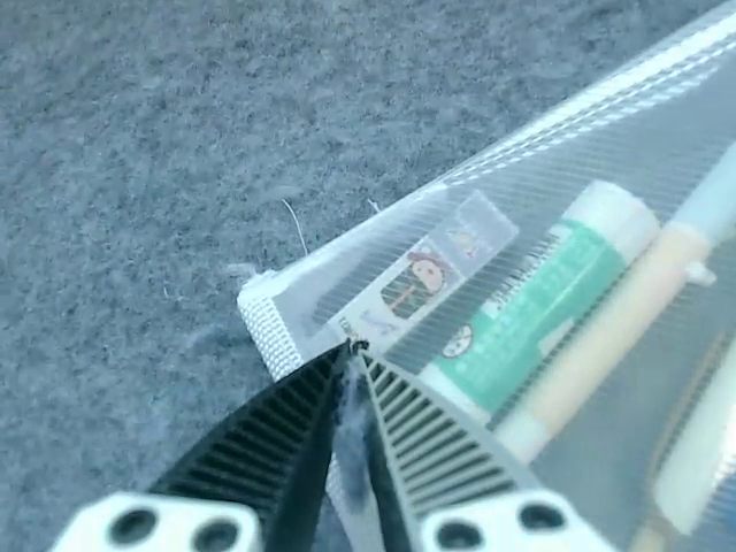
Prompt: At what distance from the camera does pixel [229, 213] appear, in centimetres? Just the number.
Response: 16.8

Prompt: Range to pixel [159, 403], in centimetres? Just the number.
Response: 16.3

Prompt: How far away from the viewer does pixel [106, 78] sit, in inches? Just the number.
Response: 7.5

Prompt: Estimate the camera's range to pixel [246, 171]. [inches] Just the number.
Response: 6.6

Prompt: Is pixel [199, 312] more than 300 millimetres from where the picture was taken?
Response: no

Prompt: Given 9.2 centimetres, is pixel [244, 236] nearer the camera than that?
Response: no

